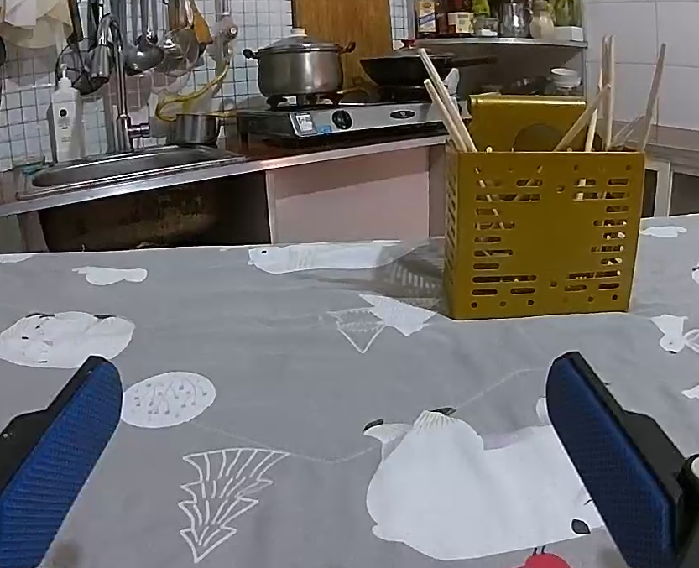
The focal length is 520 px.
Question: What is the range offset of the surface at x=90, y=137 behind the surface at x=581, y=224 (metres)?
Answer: Close to 1.016 m.

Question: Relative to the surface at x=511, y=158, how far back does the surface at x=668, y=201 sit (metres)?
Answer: About 0.894 m.

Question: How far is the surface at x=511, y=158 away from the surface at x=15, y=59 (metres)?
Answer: Around 1.471 m.

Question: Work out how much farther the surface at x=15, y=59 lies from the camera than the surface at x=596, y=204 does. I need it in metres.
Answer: Estimated 0.818 m.

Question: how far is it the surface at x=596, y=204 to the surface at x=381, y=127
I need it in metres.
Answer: Just about 1.079 m.

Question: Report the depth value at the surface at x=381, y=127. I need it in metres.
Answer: I'd say 1.367 m.

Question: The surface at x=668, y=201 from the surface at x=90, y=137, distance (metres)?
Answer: It's about 1.698 m.

